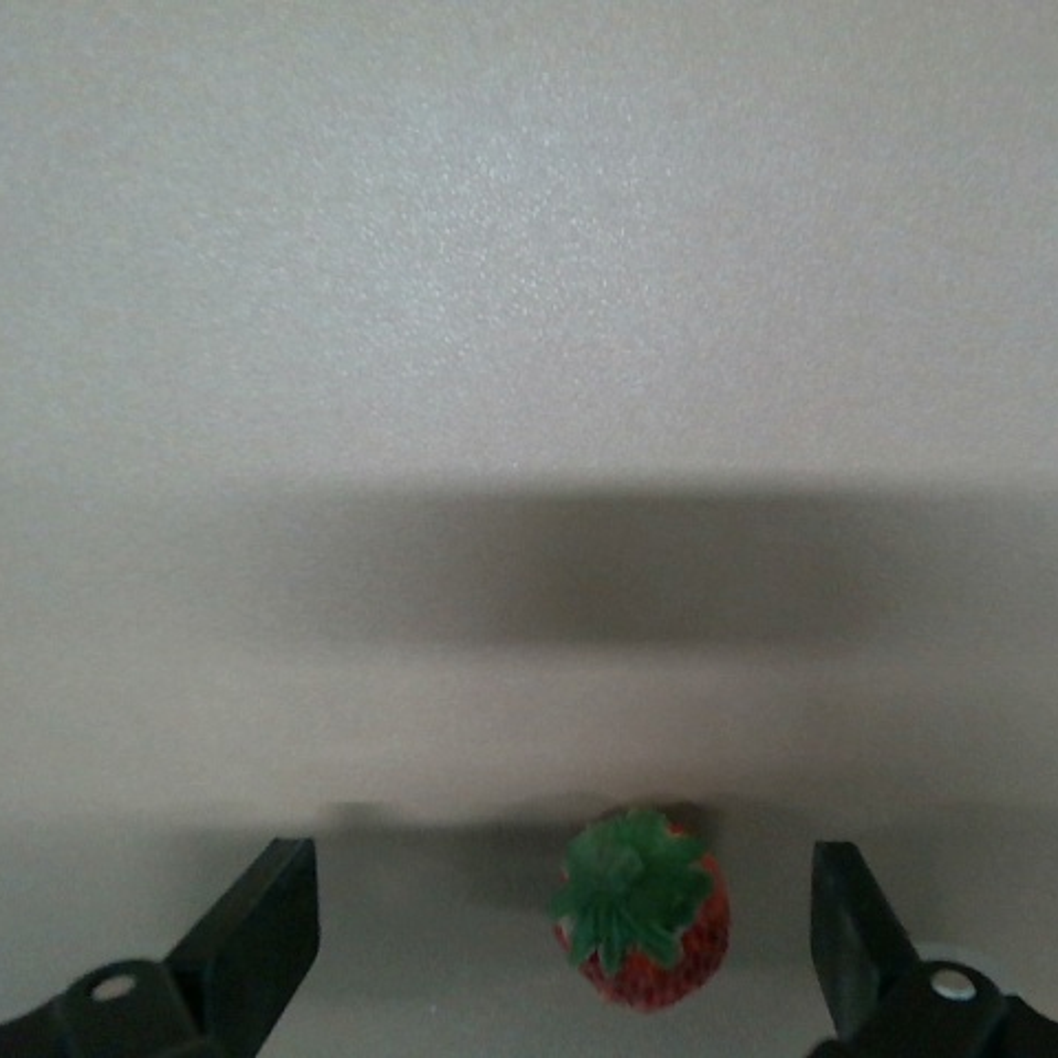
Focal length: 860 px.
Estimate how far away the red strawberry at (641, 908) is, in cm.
14.8
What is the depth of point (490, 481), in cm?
15.5
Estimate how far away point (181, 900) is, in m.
0.17
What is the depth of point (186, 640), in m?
0.16
